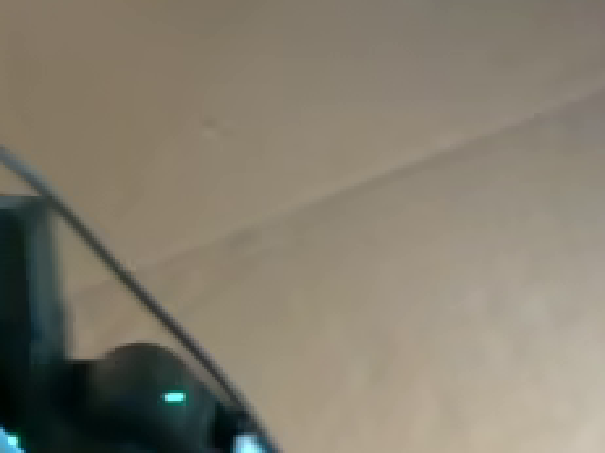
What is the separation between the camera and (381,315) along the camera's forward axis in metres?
0.94

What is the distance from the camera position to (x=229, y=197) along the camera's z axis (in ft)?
3.00

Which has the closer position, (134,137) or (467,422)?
(134,137)

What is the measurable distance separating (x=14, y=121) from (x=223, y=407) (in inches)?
24.82

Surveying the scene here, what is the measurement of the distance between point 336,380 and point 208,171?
26.7 centimetres

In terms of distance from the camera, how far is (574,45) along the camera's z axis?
90.3 centimetres

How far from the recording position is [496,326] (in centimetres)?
94.8

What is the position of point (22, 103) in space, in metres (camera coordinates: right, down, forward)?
(-0.304, -0.135, 0.892)

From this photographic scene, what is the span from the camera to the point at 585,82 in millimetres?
910

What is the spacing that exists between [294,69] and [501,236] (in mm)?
273

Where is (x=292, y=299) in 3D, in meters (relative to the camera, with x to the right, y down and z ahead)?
(-0.015, 0.079, 0.936)

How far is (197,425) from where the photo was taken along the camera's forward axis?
1.114ft

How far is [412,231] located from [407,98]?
138 millimetres

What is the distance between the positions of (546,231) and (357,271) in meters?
0.19

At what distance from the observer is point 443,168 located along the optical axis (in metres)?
0.92

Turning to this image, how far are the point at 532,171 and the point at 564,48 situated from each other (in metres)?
0.12

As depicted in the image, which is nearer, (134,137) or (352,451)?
(134,137)

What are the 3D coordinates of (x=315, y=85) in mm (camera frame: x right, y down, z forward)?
(9, -145, 900)

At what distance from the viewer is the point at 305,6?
88.6 centimetres

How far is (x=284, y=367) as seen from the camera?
3.104 ft
